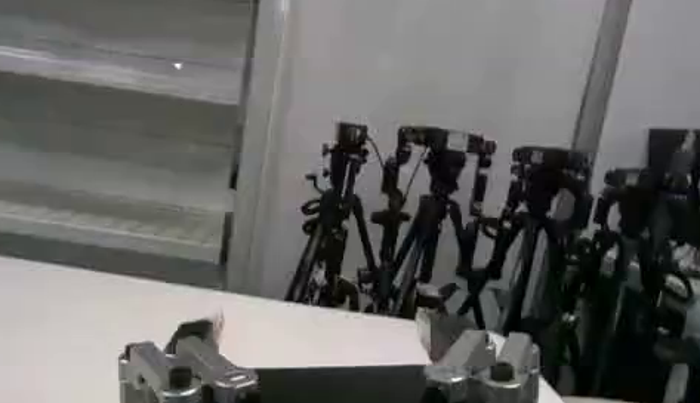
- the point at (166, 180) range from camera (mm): 1446
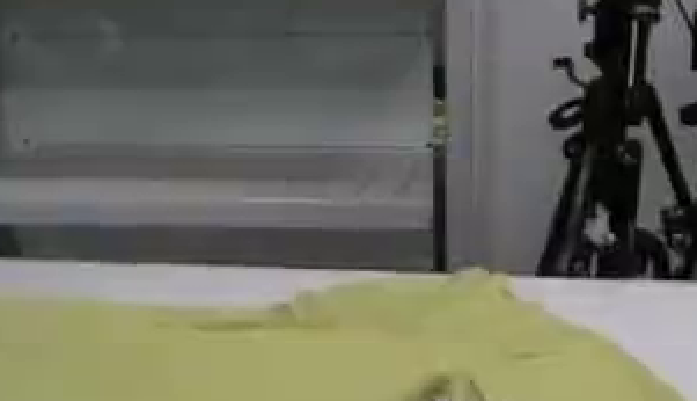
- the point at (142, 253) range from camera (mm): 1551
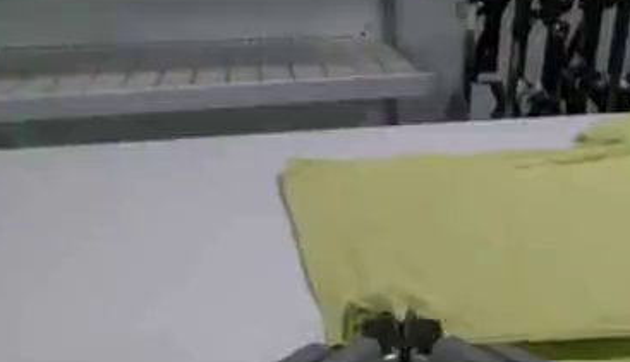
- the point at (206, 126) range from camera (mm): 1322
